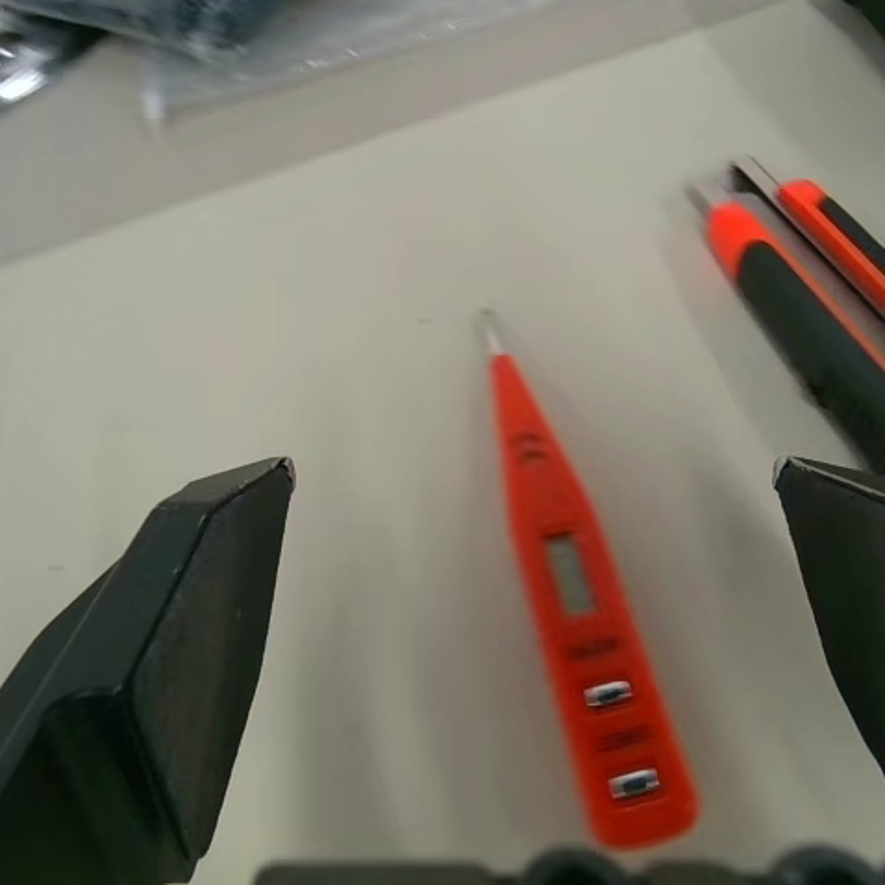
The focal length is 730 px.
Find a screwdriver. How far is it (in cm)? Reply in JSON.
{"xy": [628, 760], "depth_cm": 11.9}
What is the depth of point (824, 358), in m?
0.159
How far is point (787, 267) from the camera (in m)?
0.171
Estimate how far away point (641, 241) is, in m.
0.199
